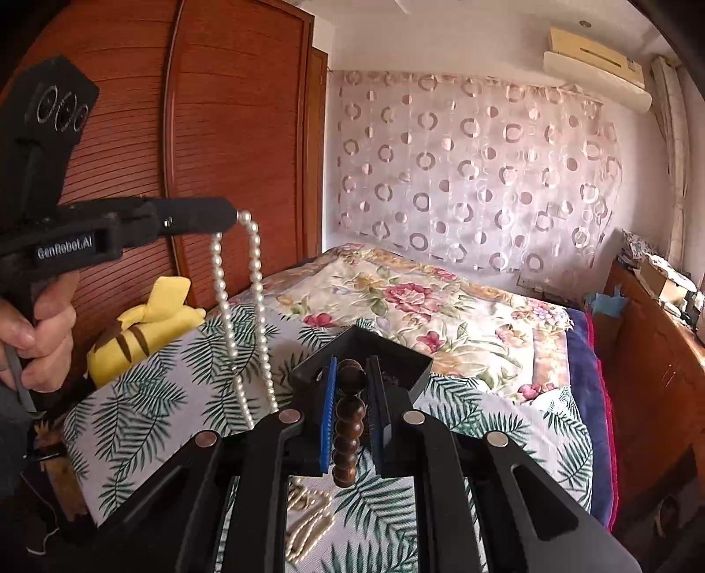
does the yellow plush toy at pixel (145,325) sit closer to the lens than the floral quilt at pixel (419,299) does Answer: yep
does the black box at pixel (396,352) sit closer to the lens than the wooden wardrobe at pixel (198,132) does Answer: yep
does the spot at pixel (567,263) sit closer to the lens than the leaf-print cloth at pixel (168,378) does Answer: nope
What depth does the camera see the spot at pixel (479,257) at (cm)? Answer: about 188.5 cm
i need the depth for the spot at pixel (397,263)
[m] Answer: about 1.441 m
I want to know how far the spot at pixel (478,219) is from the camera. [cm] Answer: about 177.2 cm
